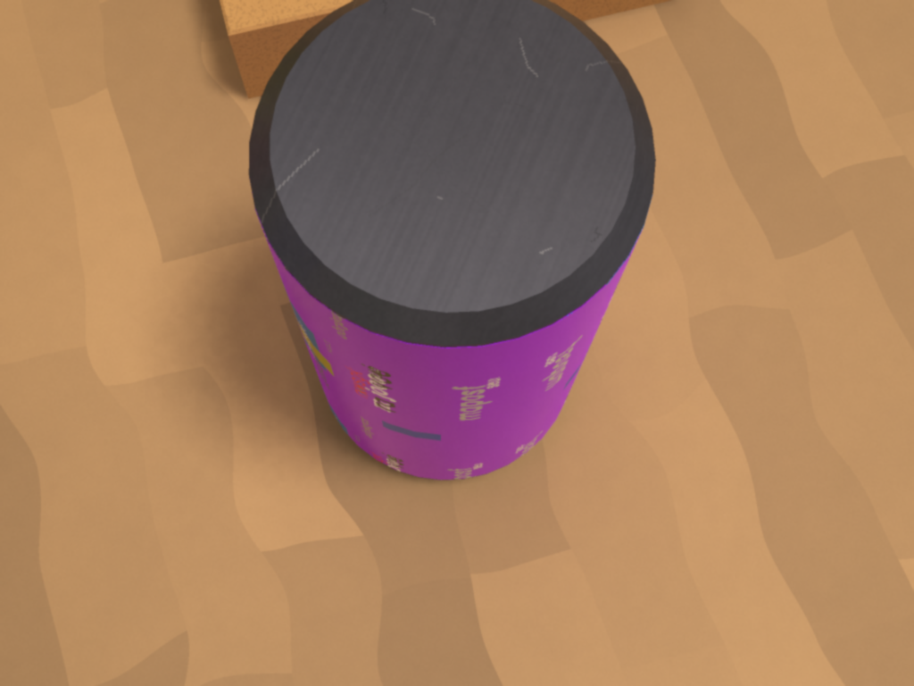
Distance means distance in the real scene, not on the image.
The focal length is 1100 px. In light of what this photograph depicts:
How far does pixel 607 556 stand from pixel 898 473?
0.260ft

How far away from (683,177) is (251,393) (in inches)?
5.24

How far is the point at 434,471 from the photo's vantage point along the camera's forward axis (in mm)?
265

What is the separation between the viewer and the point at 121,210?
30.1 cm

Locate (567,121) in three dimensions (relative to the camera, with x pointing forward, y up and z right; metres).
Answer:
(0.175, 0.035, 0.018)

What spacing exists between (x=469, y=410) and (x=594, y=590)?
0.288 feet

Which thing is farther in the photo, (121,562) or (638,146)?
(121,562)

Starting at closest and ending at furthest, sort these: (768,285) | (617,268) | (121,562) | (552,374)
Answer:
1. (617,268)
2. (552,374)
3. (121,562)
4. (768,285)

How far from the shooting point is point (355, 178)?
171 millimetres

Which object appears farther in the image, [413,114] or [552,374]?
[552,374]

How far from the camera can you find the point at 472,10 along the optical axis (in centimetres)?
18.1

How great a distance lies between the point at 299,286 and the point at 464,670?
13.2cm

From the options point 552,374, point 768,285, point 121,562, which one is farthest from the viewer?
point 768,285

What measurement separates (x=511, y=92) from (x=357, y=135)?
2.6cm

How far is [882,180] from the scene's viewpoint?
308 millimetres

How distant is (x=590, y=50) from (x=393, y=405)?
0.249 feet

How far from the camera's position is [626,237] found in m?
0.172

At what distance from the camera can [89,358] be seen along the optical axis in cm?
28.9

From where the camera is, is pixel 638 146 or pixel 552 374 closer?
pixel 638 146

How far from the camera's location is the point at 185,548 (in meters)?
0.274

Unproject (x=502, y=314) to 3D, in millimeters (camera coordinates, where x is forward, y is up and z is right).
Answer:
(166, 4, 7)

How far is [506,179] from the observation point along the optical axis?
172mm

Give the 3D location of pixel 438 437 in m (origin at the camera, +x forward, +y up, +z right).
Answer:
(0.229, -0.020, -0.004)
